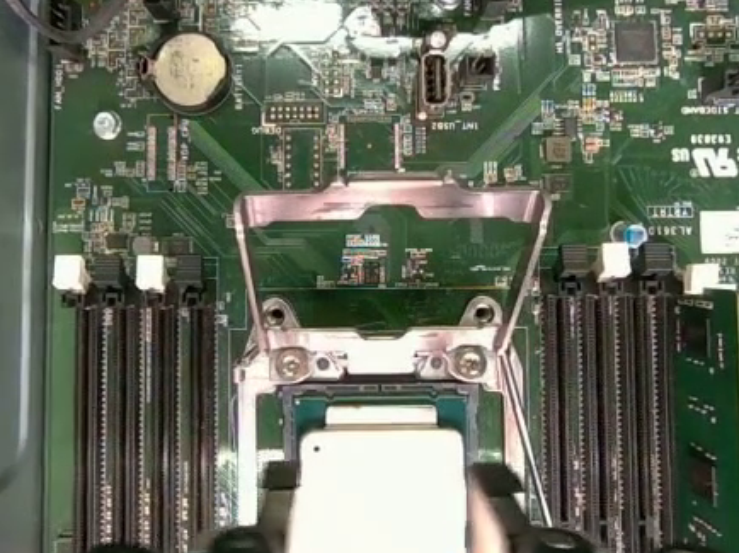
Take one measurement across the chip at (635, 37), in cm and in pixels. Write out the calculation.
True size ≈ 1.2 cm
Edge pixels: (635, 21), (635, 63)
Size in pixels = 63 - 21 = 42 px
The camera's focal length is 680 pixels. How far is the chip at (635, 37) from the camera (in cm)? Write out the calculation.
Distance = focal length · true size / size in pixels = 680 · 1.2 / 42 = 19.4 cm
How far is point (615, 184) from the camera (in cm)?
18.4
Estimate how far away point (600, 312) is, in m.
0.18
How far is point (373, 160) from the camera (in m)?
0.18
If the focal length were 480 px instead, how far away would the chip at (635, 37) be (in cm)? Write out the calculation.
Distance = focal length · true size / size in pixels = 480 · 1.2 / 42 = 13.7 cm
